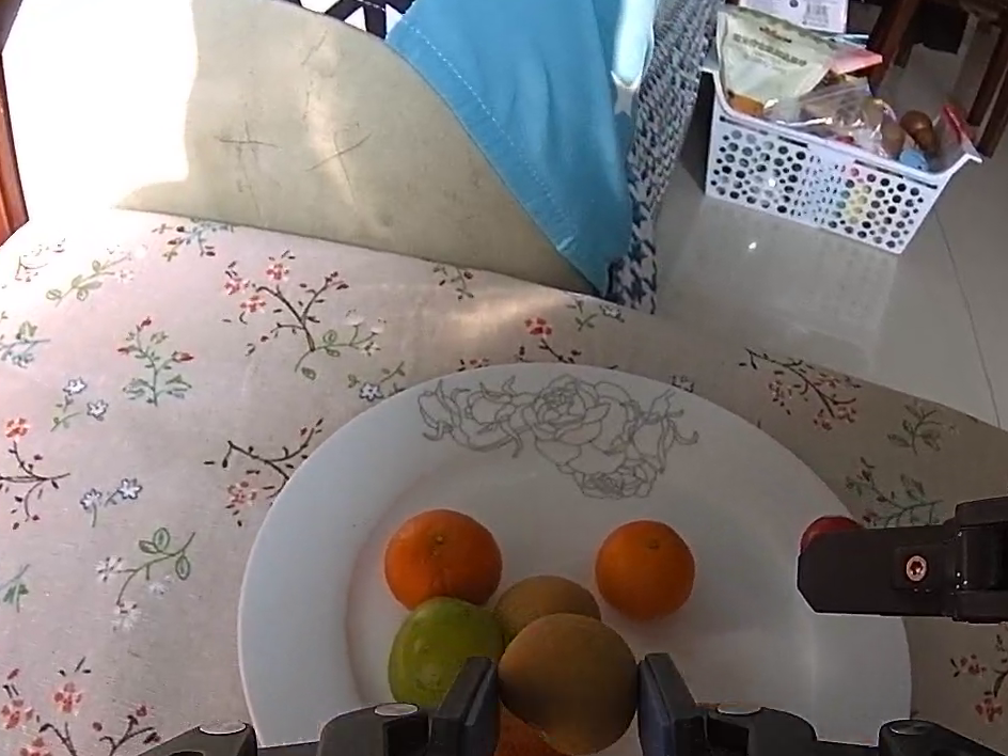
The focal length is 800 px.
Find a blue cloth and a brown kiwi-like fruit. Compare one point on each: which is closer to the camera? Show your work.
Blue cloth: pixel (529, 32), depth ≈ 26.3 cm
Brown kiwi-like fruit: pixel (534, 592), depth ≈ 21.4 cm
Compare the depths: 21.4 < 26.3
Closer to the camera: brown kiwi-like fruit
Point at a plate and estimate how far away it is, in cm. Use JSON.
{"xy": [552, 452], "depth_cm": 27.8}
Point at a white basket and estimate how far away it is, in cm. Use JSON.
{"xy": [819, 182], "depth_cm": 110.3}
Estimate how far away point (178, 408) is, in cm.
27.2
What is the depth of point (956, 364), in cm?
99.6
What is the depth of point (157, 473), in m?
0.250
